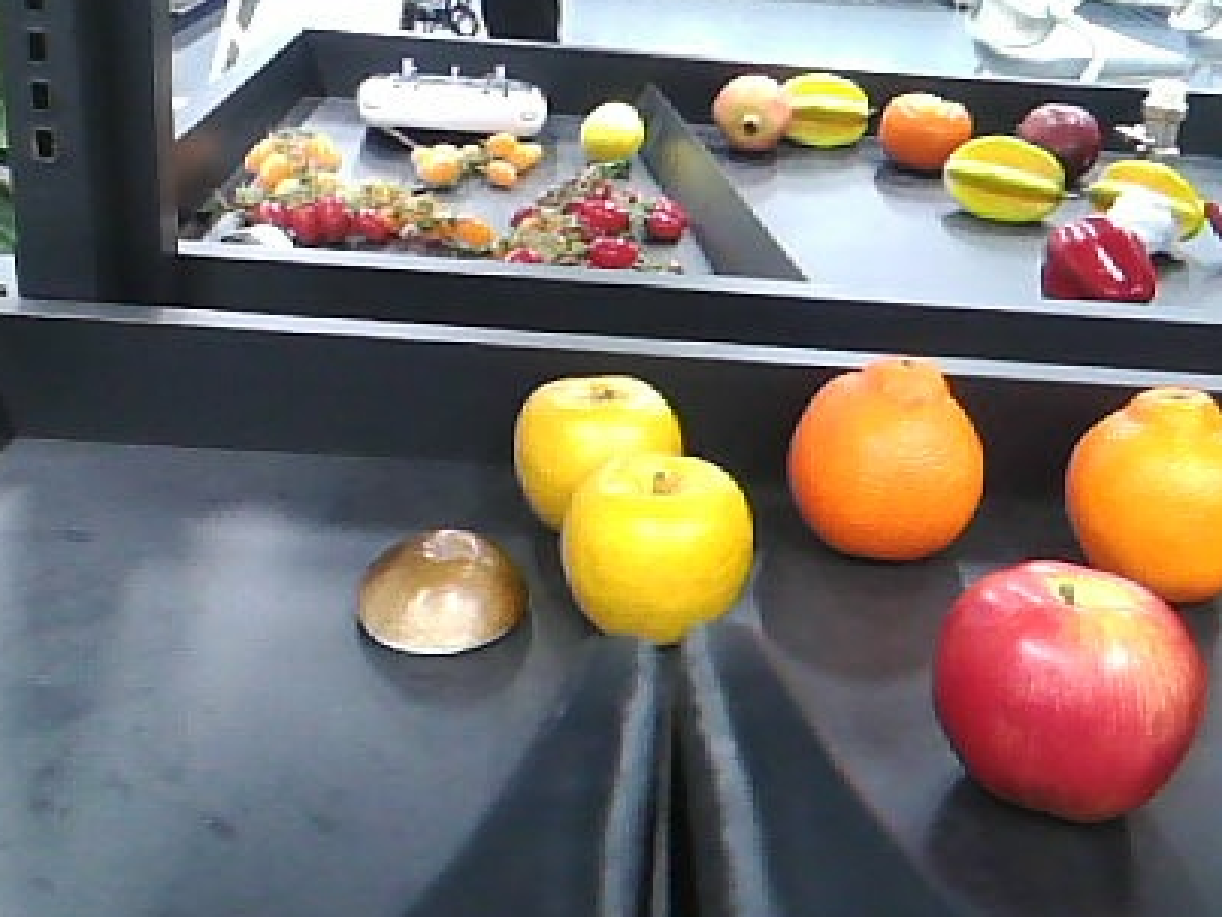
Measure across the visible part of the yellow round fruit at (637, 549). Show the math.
Real span ≈ 8.2 cm
Opposite edges: (561, 549), (751, 549)
Span in pixels = 751 − 561 = 190 px
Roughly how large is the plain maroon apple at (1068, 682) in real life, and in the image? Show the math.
Real span ≈ 8.9 cm
Opposite edges: (1032, 805), (1101, 573)
Span in pixels = √((1101 − 1032)² + (805 − 573)²) = 242 px
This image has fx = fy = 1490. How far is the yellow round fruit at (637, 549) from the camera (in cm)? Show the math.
Distance from the camera = focal length × real span ÷ span in pixels = 1490 × 8.2 ÷ 190 = 64.3 cm
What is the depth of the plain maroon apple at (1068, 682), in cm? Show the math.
Distance from the camera = focal length × real span ÷ span in pixels = 1490 × 8.9 ÷ 242 = 54.8 cm
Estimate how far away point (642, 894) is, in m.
0.081
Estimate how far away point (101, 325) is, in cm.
76.1
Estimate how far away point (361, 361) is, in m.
0.779
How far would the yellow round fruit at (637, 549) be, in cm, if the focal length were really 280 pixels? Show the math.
Distance from the camera = focal length × real span ÷ span in pixels = 280 × 8.2 ÷ 190 = 12.1 cm
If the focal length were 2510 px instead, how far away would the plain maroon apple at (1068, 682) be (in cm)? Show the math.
Distance from the camera = focal length × real span ÷ span in pixels = 2510 × 8.9 ÷ 242 = 92.3 cm
